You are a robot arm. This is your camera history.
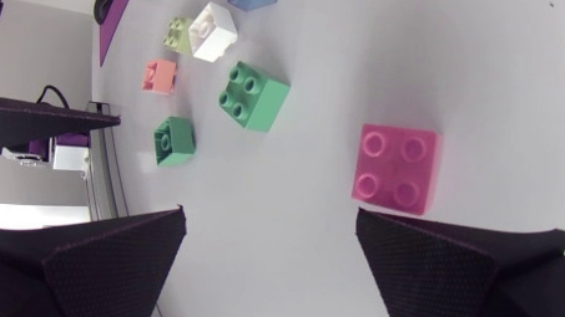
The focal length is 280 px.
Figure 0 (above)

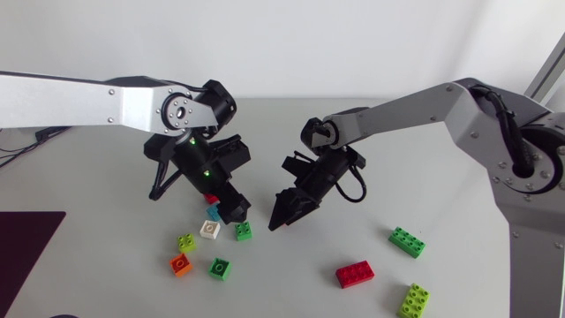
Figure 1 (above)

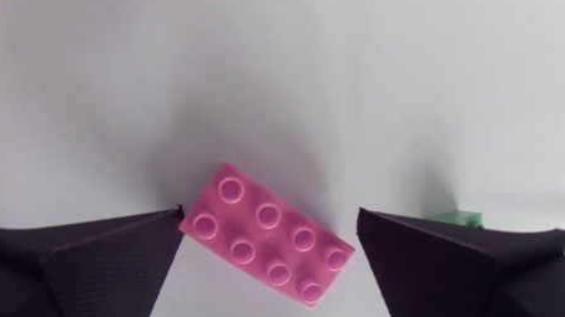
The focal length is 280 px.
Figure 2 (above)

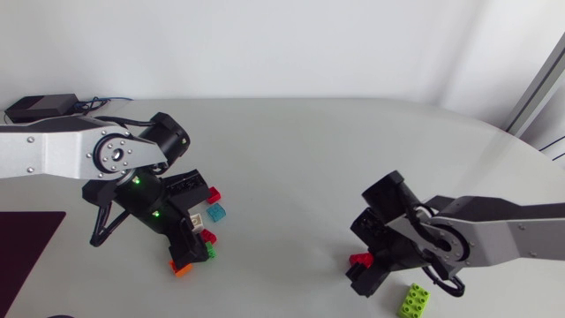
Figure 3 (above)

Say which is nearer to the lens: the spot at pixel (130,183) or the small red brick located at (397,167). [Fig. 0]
The small red brick located at (397,167).

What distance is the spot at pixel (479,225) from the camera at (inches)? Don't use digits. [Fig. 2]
Five inches.

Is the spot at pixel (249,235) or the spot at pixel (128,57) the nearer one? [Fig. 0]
The spot at pixel (249,235).

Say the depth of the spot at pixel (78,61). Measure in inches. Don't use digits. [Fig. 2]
Four inches.

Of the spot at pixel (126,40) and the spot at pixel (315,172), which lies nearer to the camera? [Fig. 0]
The spot at pixel (315,172).

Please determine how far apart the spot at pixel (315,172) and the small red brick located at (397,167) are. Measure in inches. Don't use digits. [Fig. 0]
Two inches.

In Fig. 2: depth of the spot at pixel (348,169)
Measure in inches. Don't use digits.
Five inches.

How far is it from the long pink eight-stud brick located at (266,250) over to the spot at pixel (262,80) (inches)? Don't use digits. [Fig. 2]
Three inches.

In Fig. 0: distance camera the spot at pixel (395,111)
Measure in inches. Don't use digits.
Five inches.

